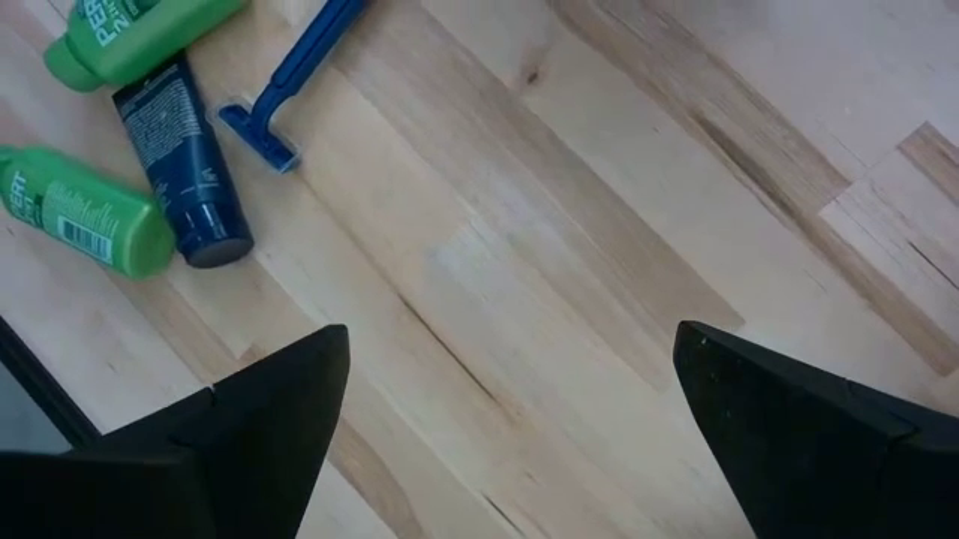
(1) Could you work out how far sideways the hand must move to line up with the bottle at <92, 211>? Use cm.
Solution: Maybe 18.1 cm to the left.
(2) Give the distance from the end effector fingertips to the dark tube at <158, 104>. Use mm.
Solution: 211 mm in a straight line.
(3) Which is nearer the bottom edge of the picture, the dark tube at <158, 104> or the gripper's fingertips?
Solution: The gripper's fingertips are nearer the bottom of the picture than the dark tube at <158, 104>.
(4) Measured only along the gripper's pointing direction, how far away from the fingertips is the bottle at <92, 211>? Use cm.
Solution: I'd say 11.3 cm.
